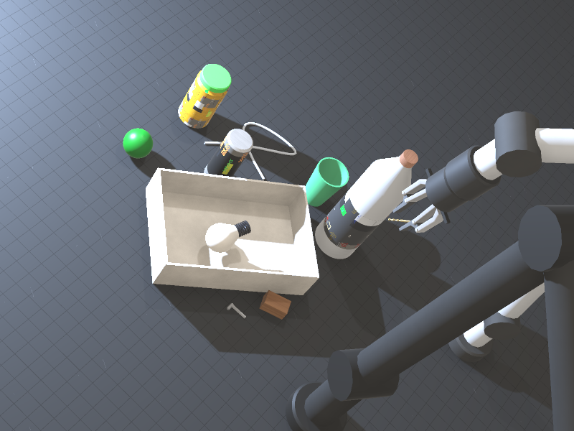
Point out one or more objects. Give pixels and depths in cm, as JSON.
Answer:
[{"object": "can", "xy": [230, 154], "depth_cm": 207.9}, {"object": "jar", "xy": [204, 95], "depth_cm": 213.2}]

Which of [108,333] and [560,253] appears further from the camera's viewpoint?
[108,333]

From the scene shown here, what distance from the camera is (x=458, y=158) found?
1.76 meters

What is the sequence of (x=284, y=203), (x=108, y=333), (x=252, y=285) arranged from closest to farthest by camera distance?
(x=108, y=333) → (x=252, y=285) → (x=284, y=203)

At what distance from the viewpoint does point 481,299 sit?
1.52 meters

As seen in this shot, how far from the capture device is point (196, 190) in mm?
2121

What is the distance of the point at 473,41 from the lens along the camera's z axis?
271.6cm

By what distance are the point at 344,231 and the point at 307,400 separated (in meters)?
0.35

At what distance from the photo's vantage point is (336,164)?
7.260 ft

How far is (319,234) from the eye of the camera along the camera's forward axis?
7.193 ft

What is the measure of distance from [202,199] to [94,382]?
0.45m

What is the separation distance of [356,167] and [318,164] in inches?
7.42

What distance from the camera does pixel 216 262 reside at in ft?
6.82

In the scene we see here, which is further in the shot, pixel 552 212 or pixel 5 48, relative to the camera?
pixel 5 48

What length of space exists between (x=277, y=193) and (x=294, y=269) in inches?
5.96

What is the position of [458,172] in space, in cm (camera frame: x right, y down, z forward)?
(27.0, -6.8, 174.8)

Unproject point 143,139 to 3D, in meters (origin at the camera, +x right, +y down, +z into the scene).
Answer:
(-0.270, -0.142, 2.086)

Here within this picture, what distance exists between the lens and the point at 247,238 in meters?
2.14
